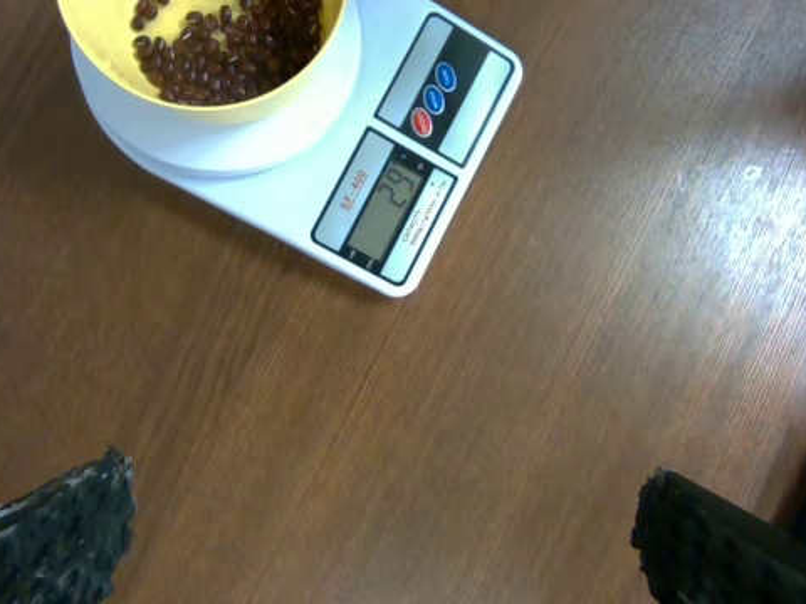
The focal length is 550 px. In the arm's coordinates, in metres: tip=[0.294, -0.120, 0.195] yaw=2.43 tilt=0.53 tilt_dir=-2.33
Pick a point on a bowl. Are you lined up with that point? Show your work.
Bowl: at (277, 104)
Going straight down, the gripper lands at: (379, 393)
Offset right in the image: about -0.047 m
Offset up in the image: about 0.131 m
Image right, in the arm's axes = (cos(yaw), sin(yaw)) = (cos(2.43), sin(2.43)) = (-0.757, 0.653)
Image up, in the arm's axes = (-sin(yaw), cos(yaw)) = (-0.653, -0.757)
Move = offset right * image right + offset up * image up = -0.047 * (-0.757, 0.653) + 0.131 * (-0.653, -0.757) = (-0.050, -0.130) m
Target = tip + move = (0.294, -0.120) + (-0.050, -0.130) = (0.244, -0.250) m
Distance to move = sqrt((-0.050)^2 + (-0.130)^2) = 0.139 m
Lined up (within 0.02 m)? 0.139 >= 0.02, so no
